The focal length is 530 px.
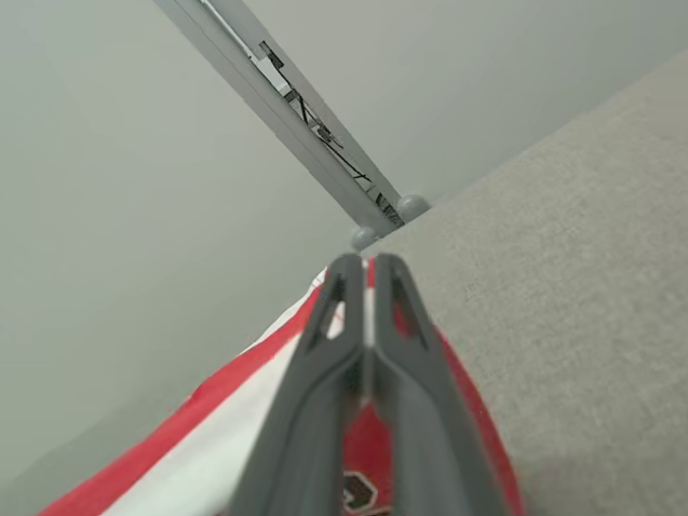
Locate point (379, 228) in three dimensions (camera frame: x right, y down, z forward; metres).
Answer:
(0.048, -0.042, 0.714)

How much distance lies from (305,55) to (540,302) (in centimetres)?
46.4

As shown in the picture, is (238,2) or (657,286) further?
(238,2)

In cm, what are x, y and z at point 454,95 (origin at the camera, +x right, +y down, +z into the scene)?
(13.0, -19.4, 61.3)

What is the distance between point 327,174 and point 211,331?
0.314 m

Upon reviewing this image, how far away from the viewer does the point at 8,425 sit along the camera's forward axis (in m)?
0.944

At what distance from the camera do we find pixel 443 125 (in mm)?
633

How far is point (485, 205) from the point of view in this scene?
1.092 ft

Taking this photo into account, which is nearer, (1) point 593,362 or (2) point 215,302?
(1) point 593,362

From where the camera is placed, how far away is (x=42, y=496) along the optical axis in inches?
20.14

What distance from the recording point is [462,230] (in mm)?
327

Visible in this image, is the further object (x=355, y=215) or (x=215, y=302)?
(x=215, y=302)

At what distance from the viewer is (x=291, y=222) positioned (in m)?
0.705

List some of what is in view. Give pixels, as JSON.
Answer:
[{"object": "garment", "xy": [174, 507]}]

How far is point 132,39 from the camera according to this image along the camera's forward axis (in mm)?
595

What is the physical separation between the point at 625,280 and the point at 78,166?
66.2cm

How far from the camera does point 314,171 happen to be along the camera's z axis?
0.663 meters

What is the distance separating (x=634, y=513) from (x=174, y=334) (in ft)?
2.449
